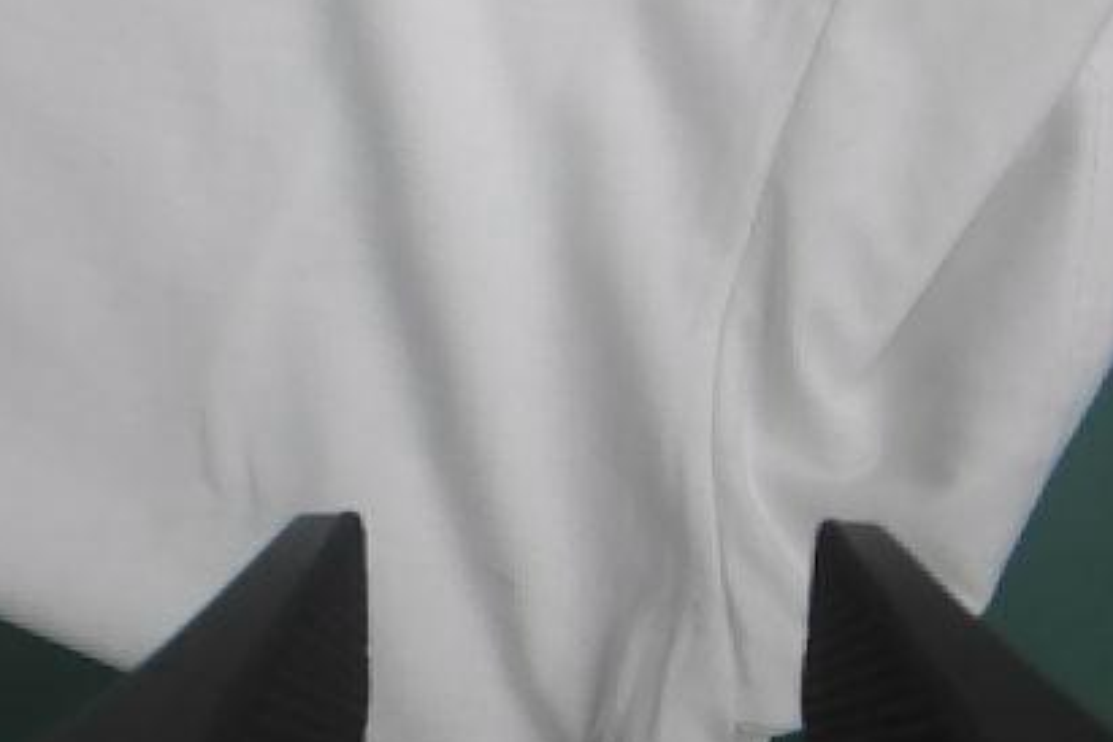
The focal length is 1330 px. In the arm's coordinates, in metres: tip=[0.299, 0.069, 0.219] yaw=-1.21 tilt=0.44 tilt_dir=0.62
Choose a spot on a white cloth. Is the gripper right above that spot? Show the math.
White cloth: pixel (594, 134)
Where the gripper would land: (656, 472)
Error right in the image ≈ -0.013 m
Error up in the image ≈ 0.066 m
Image right, in the arm's axes = (cos(yaw), sin(yaw)) = (cos(-1.21), sin(-1.21)) = (0.353, -0.936)
Image up, in the arm's axes = (-sin(yaw), cos(yaw)) = (0.936, 0.353)
Move = error right * image right + error up * image up = -0.013 * (0.353, -0.936) + 0.066 * (0.936, 0.353) = (0.057, 0.035) m
Goal = tip + move = (0.299, 0.069) + (0.057, 0.035) = (0.356, 0.104) m
Length of the move = sqrt(0.057^2 + 0.035^2) = 0.067 m
Lined up (within 0.02 m)? 0.067 >= 0.02, so no
